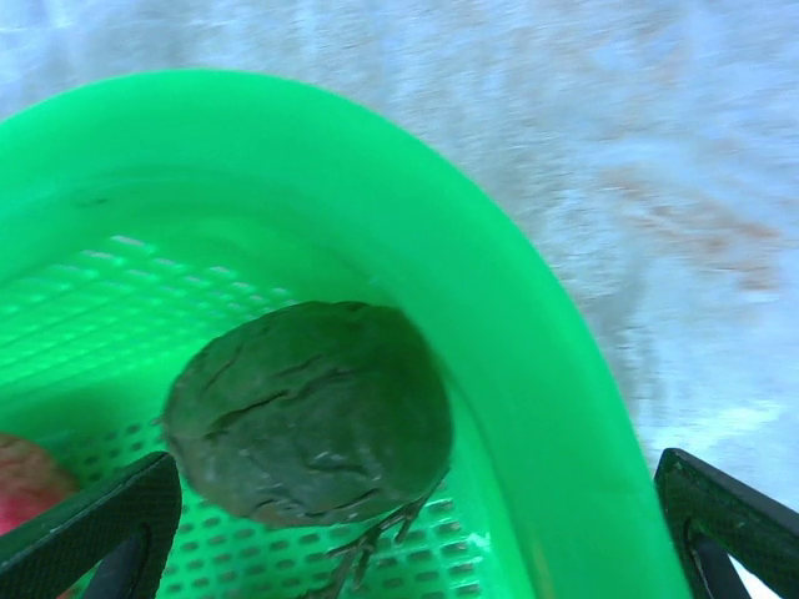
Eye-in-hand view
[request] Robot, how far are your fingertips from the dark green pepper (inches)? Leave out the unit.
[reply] 1.2
